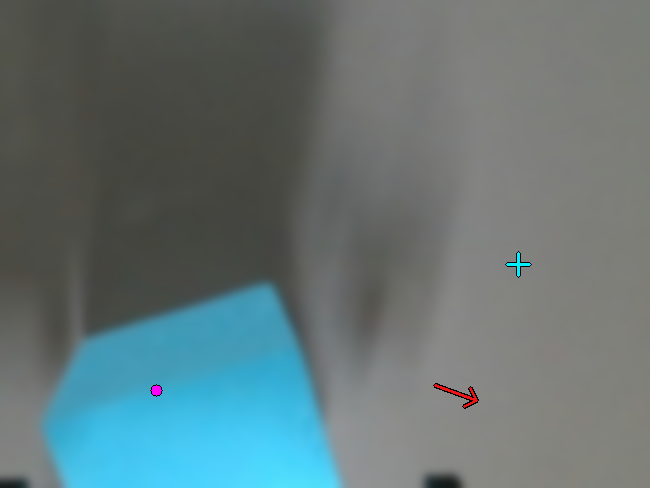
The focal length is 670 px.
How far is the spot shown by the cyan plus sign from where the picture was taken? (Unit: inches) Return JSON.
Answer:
{"answer_in": 8.5}
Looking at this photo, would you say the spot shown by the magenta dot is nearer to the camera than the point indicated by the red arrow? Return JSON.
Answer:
{"answer": true}
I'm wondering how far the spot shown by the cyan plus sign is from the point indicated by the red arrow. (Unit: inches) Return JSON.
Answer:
{"answer_in": 1.8}
